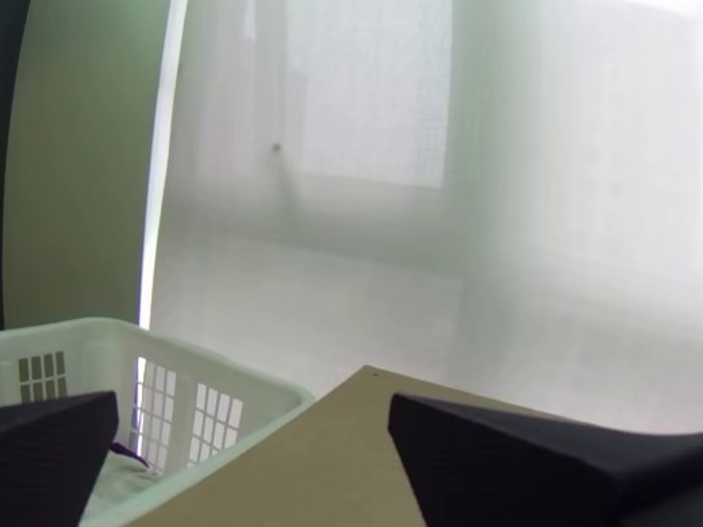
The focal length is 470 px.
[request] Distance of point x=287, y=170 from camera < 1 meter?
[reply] yep
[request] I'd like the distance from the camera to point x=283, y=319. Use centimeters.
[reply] approx. 68.7 centimeters
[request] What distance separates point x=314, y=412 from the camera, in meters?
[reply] approx. 0.448 meters
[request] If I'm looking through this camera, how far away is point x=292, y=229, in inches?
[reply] approx. 26.5 inches
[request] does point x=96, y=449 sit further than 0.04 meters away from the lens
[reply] yep
